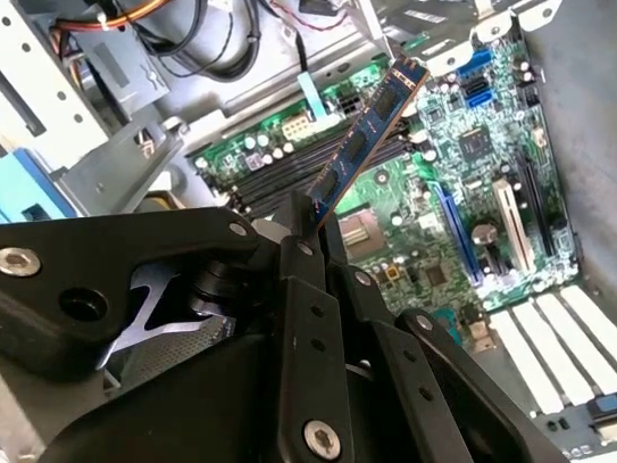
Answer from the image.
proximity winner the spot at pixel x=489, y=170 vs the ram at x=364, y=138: ram at x=364, y=138
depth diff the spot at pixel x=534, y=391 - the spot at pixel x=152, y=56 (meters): 0.06
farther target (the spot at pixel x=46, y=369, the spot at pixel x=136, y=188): spot at pixel x=136, y=188
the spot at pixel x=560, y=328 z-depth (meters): 0.37
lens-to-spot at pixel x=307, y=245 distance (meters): 0.12
